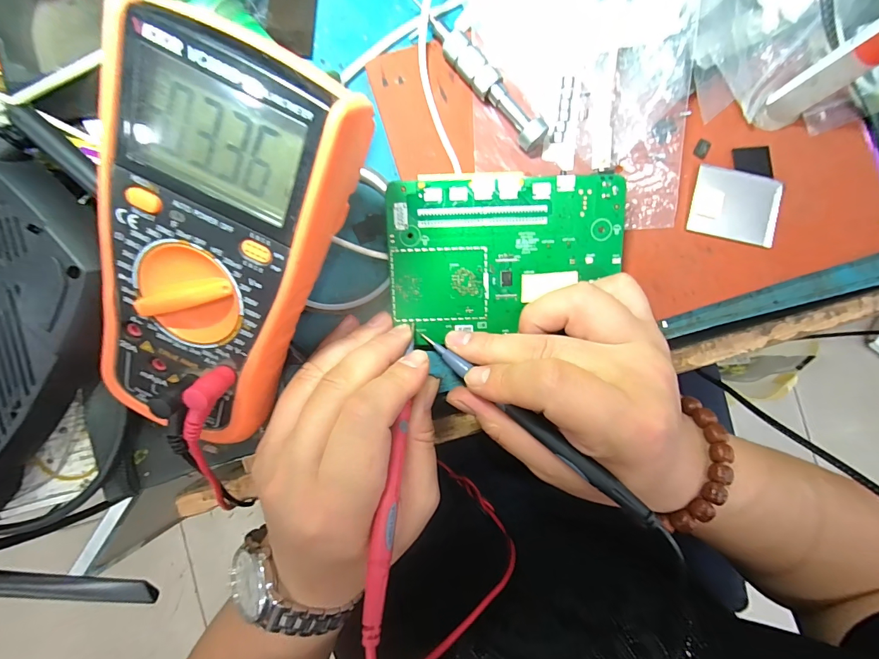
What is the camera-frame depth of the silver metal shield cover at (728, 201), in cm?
23.5
